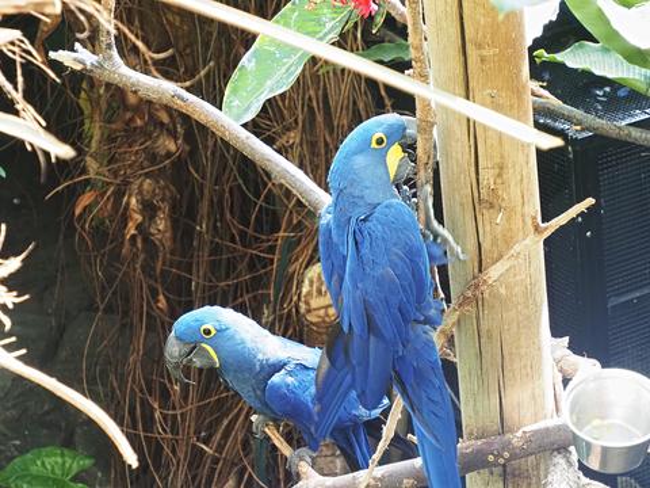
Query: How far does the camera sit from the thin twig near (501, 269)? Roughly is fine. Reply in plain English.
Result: The z-distance from the camera to the thin twig near (501, 269) is 2.2 meters.
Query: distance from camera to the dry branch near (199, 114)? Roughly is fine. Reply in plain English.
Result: Relative to the camera, the dry branch near (199, 114) sits at a depth of 2.5 meters.
